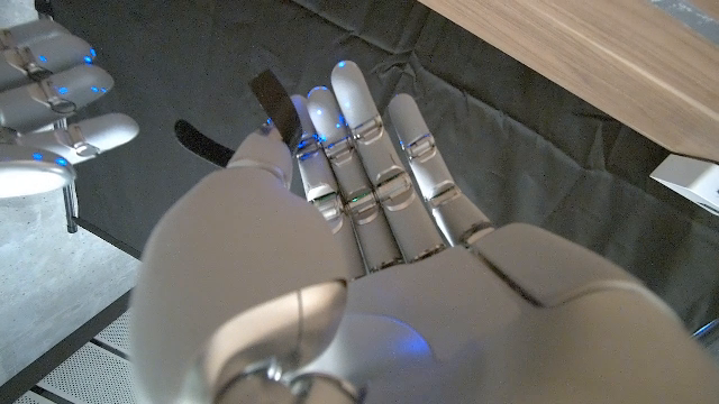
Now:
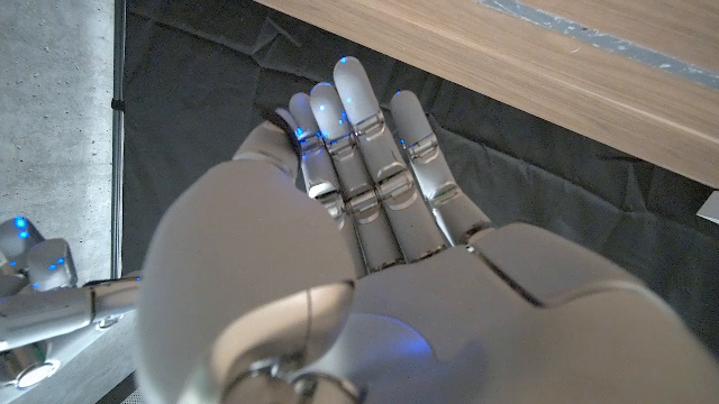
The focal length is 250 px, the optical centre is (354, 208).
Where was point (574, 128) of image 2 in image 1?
[555, 79]
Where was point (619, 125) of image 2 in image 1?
[599, 76]
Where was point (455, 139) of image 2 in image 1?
[437, 83]
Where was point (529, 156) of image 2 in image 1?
[508, 107]
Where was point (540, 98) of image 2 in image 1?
[527, 39]
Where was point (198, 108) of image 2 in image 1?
[145, 20]
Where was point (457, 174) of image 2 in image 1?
[435, 122]
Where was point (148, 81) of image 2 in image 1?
out of view
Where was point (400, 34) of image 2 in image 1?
out of view
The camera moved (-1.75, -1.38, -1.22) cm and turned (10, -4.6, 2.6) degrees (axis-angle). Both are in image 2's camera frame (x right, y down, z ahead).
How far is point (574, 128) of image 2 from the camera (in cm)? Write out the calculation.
In image 1: (555, 79)
Lens distortion: small, but non-square pixels can throw off triangulation
Depth ≈ 42.4 cm
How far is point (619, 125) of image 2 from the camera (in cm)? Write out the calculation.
In image 1: (599, 76)
Lens distortion: small, but non-square pixels can throw off triangulation
Depth ≈ 34.1 cm
